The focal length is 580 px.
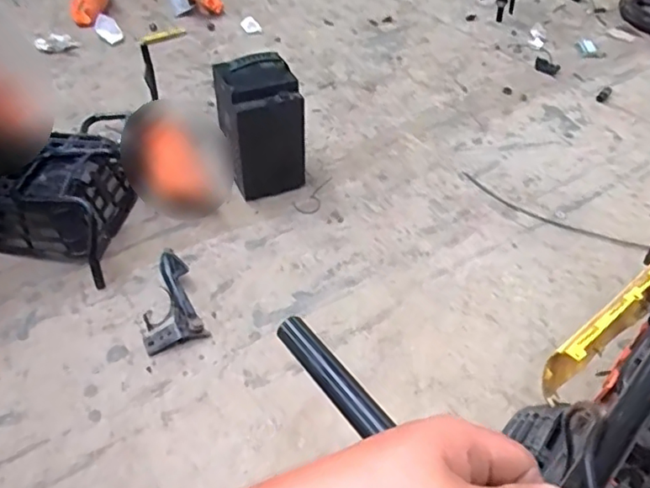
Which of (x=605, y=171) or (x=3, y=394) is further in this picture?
(x=605, y=171)

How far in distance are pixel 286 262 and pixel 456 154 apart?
598mm

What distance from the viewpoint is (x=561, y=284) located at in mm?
1248

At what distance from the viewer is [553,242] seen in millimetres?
1313

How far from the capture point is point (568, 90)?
183.6cm

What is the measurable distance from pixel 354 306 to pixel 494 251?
14.53 inches

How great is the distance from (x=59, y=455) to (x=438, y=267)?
799 millimetres

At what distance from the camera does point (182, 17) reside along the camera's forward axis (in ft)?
6.976

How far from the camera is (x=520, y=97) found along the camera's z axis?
1.804 metres

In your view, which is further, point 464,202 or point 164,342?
point 464,202

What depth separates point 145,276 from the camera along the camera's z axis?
3.803 feet

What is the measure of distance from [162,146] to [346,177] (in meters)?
0.537

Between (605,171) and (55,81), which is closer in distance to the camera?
(605,171)

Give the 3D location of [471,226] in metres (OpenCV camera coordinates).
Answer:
(0.341, -0.040, 1.345)

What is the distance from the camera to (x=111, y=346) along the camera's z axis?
1041 millimetres

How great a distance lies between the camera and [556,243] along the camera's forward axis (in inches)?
51.72

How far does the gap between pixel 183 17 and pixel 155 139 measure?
745mm

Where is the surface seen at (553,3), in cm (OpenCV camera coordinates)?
(92.0, -96.5, 232.1)

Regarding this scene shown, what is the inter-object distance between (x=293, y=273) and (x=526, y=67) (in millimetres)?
1203

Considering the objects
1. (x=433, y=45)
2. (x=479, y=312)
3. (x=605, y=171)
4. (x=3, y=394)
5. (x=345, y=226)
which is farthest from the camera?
(x=433, y=45)

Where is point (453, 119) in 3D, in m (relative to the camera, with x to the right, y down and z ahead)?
(0.377, -0.366, 1.691)

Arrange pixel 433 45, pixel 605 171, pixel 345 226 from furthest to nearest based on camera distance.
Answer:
pixel 433 45
pixel 605 171
pixel 345 226

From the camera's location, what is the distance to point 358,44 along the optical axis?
6.836 ft
